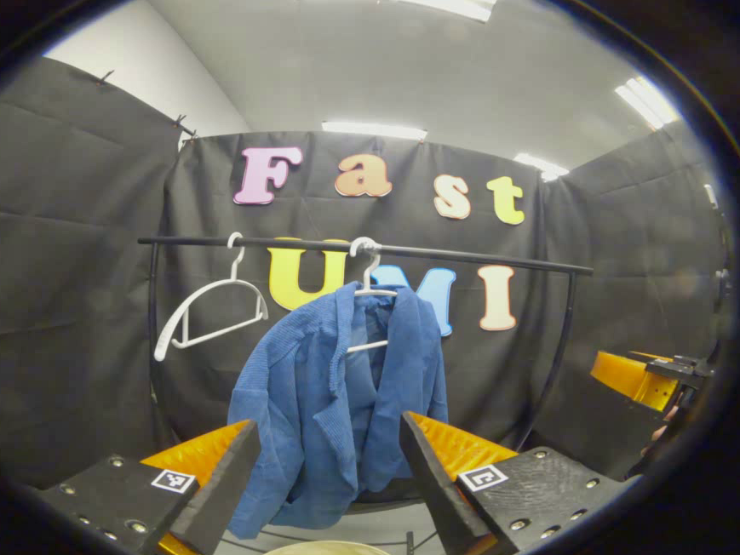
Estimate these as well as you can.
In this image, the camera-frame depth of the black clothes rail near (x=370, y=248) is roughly 456 mm.
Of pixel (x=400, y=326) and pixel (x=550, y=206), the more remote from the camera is pixel (x=550, y=206).
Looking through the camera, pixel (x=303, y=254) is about 1069 mm away.
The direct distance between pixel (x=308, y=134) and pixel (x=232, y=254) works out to 754 mm.
